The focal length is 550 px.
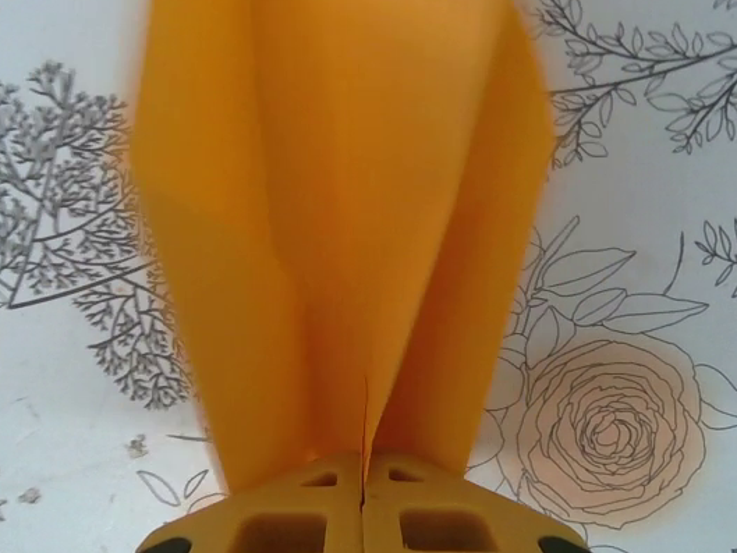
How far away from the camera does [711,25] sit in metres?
0.10

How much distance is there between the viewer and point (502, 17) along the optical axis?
0.10 metres

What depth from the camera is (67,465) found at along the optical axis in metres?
0.11

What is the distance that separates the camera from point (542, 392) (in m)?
0.11

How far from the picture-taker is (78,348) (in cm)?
10.8

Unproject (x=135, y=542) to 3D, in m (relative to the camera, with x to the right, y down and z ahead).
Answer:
(-0.049, 0.056, 0.113)

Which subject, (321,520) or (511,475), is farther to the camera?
(511,475)

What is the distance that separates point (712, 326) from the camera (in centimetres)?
10.5

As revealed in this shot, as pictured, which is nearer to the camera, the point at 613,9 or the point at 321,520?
the point at 321,520

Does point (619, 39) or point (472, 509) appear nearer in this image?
point (472, 509)

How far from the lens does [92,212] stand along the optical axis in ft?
0.34

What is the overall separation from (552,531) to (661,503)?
59 millimetres

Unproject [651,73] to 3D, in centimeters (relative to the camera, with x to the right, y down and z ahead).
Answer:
(5.1, -3.7, 10.0)

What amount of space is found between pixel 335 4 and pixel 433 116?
2.6 centimetres

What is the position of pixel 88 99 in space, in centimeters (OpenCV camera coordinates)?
(-5.3, -3.3, 10.2)

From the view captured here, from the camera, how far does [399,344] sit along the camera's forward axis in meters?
0.10

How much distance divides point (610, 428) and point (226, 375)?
2.96 inches

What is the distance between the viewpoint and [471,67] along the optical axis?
0.09 m

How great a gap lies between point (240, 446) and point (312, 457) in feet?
0.04

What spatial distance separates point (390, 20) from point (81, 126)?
0.200 ft

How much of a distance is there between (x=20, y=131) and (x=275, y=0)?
0.06 m
